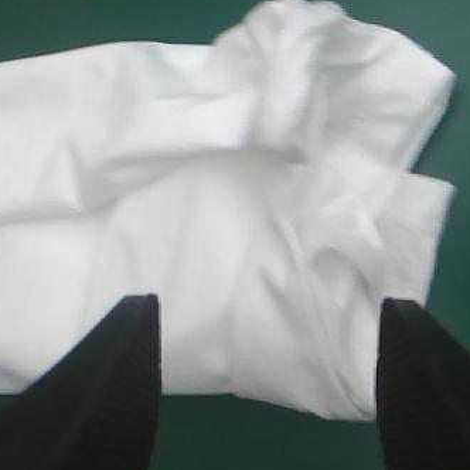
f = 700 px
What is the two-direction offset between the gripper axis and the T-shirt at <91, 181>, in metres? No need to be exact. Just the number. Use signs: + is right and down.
[-0.08, 0.05]
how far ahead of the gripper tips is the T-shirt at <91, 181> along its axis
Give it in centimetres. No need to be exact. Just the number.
20
